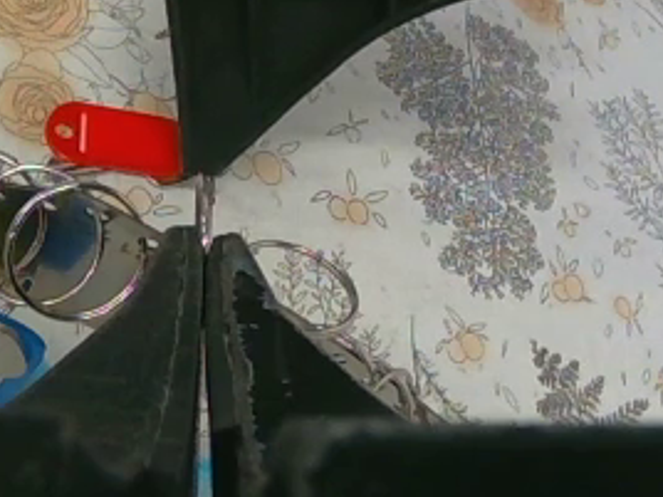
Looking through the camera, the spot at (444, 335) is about 35 centimetres away.
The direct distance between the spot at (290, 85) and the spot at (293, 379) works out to 20 centimetres.
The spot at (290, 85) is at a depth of 28 centimetres.
